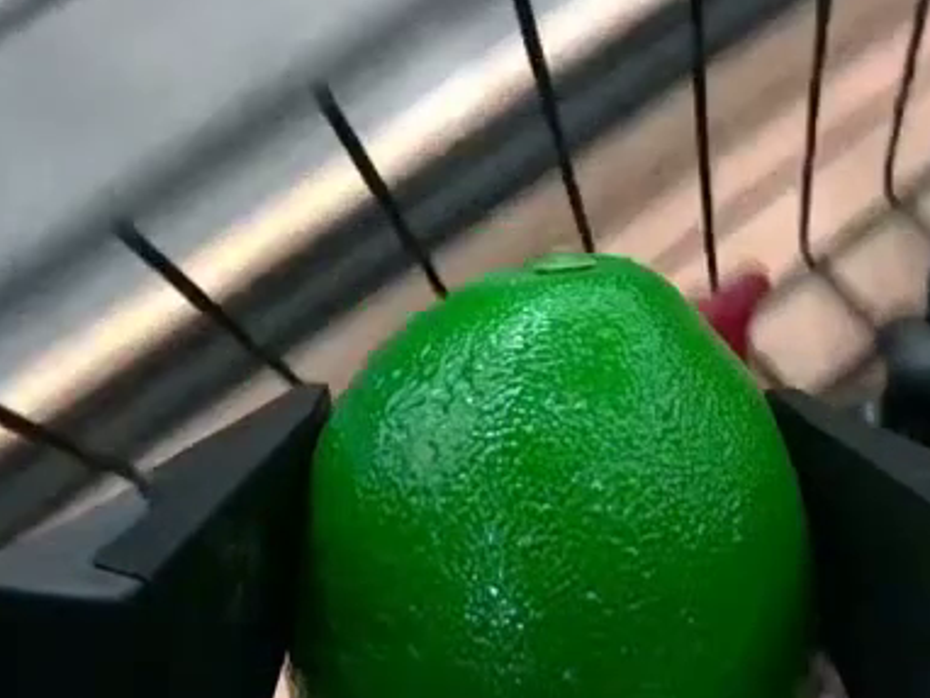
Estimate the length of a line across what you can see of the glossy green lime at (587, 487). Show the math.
Actual size ≈ 5.3 cm
Edge pixels: (312, 487), (794, 487)
Size in the image = 794 - 312 = 482 px
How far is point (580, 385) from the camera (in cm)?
8.2
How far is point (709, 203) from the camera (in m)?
0.207
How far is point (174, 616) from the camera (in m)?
0.063
